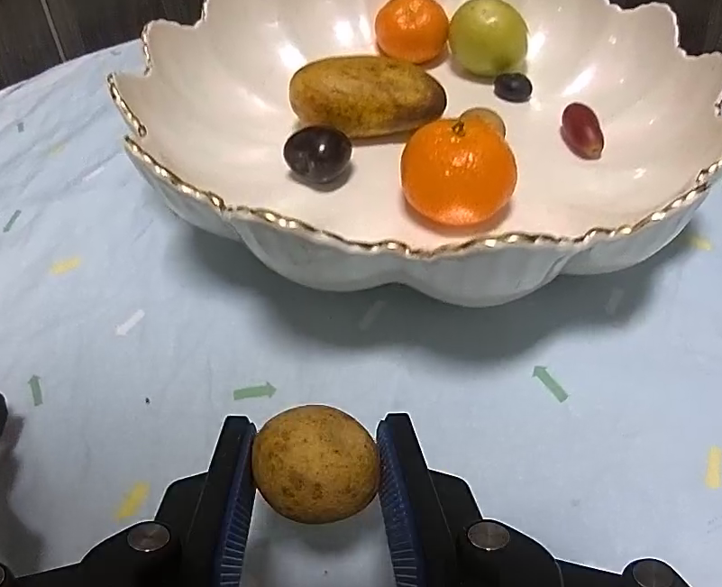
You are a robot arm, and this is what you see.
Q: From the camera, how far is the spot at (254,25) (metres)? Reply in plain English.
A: Measured from the camera, the spot at (254,25) is 0.301m away.
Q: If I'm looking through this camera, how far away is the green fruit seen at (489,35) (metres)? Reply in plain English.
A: The camera is separated from the green fruit seen at (489,35) by 0.283m.
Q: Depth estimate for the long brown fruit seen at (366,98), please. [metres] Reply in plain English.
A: In this image, the depth of the long brown fruit seen at (366,98) is roughly 0.249m.
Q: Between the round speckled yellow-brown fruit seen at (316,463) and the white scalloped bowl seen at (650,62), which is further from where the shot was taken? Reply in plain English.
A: Checking the white scalloped bowl seen at (650,62) against the round speckled yellow-brown fruit seen at (316,463), the farther from the camera turns out to be the white scalloped bowl.
